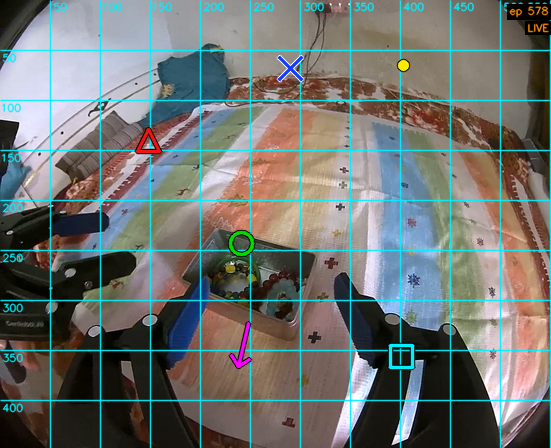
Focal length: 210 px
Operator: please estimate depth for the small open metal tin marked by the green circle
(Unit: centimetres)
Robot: Seen from the camera, the small open metal tin marked by the green circle lies at a depth of 28.2 cm.
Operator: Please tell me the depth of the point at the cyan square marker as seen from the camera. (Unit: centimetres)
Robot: Seen from the camera, the point at the cyan square marker lies at a depth of 5.3 cm.
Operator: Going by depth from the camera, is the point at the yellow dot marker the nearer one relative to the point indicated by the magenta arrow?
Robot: no
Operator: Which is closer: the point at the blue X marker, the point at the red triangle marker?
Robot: Of the point at the blue X marker and the point at the red triangle marker, the camera is closer to the point at the red triangle marker.
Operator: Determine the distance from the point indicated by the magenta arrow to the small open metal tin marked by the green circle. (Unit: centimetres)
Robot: From the point indicated by the magenta arrow to the small open metal tin marked by the green circle it is 16.1 cm.
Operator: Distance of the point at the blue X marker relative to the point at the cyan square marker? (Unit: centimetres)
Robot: The point at the cyan square marker and the point at the blue X marker sit about 115.2 cm from each other.
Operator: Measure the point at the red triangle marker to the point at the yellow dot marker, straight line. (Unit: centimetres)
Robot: The vector from the point at the red triangle marker to the point at the yellow dot marker has a length of 114.1 cm.
